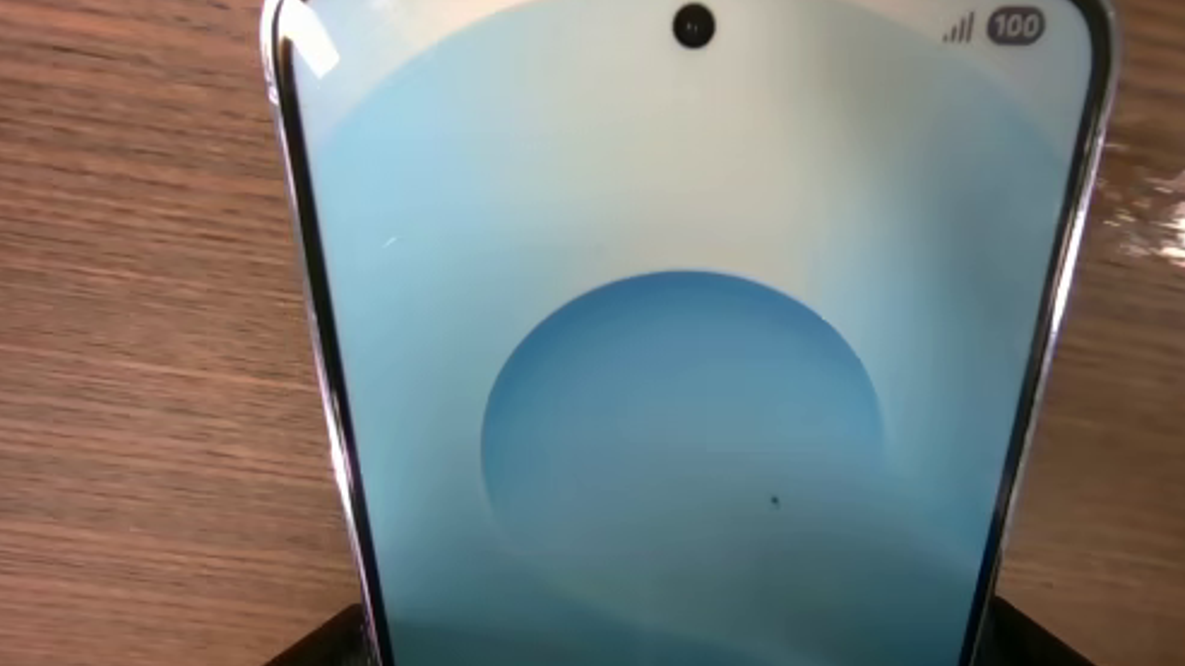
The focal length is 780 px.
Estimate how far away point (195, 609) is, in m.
0.142
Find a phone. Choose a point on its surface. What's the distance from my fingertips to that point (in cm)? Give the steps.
Where the fingertips would meet: pixel (660, 646), depth ≈ 9.5 cm
Phone: pixel (693, 176), depth ≈ 6.9 cm
Forward = object depth - fingertip depth = 6.9 - 9.5 = -2.6 cm
Right of the fingertips ≈ 0.3 cm
Down from the fingertips ≈ -5.1 cm
Straight-line distance = √(forward² + right² + down²) = √((-2.6)² + 0.3² + (-5.1)²) = 5.7 cm
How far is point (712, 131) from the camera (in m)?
0.067
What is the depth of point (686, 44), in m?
0.064
